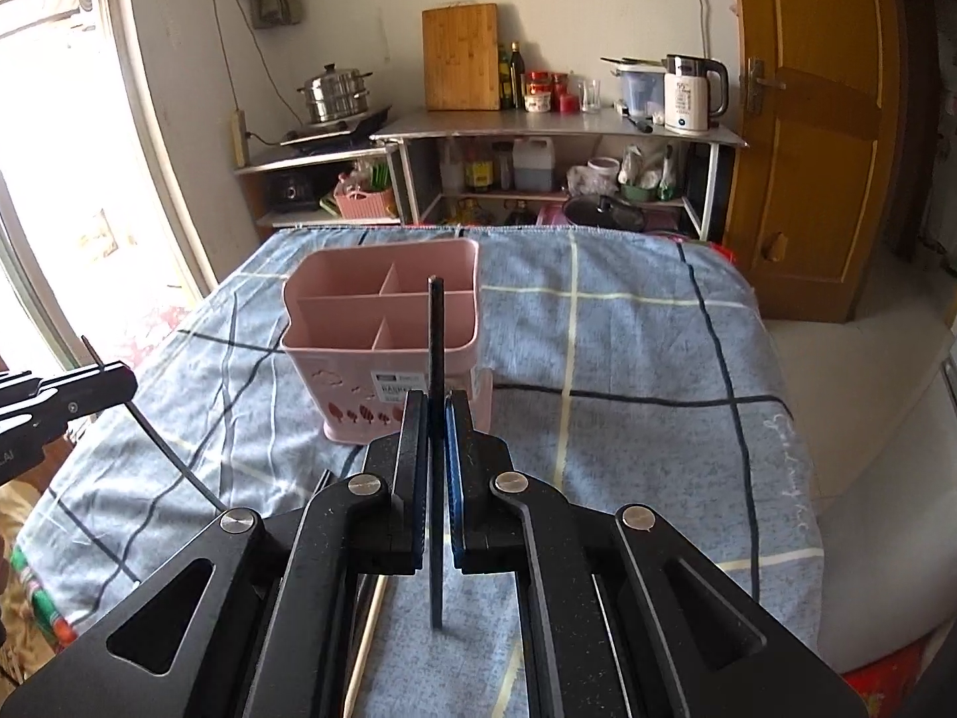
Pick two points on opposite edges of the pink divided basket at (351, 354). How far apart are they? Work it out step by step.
Physical span: about 14.2 cm
Opposite edges: (286, 352), (478, 332)
Span in the image = sqrt((478 - 286)^2 + (352 - 332)^2) = 193 px
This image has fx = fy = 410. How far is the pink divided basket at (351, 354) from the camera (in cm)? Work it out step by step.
Distance = focal length * physical span / span in the image = 410 * 14.2 / 193 = 30.2 cm
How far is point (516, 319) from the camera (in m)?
0.440
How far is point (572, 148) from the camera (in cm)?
147.5
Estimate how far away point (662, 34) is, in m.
1.102
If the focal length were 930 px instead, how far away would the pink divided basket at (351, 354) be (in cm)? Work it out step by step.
Distance = focal length * physical span / span in the image = 930 * 14.2 / 193 = 68.4 cm
